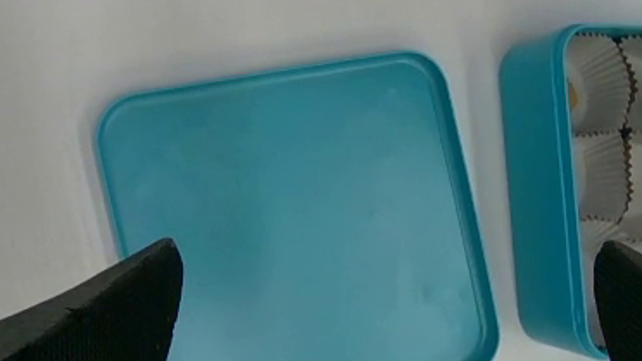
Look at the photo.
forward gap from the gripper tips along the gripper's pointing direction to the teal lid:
4.7 inches
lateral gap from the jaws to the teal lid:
left 2.0 inches
